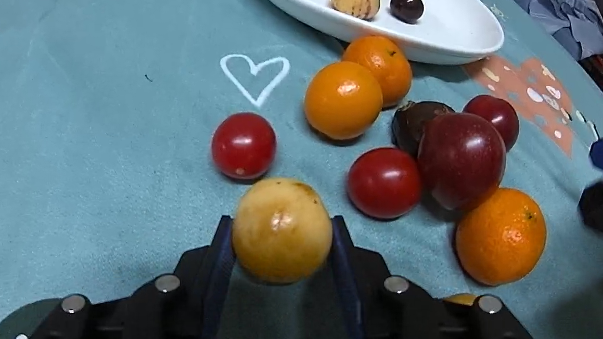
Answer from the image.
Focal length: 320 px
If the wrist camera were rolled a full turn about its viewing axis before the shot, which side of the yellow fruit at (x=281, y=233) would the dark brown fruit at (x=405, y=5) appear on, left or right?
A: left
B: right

B

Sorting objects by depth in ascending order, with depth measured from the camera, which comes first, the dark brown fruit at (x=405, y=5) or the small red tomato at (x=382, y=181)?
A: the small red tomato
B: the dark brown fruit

A

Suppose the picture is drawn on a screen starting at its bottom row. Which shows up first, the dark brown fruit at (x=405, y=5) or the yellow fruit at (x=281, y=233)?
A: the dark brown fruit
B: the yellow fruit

B

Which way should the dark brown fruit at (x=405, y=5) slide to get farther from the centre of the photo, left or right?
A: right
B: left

A

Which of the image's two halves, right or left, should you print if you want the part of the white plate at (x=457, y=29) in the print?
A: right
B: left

A

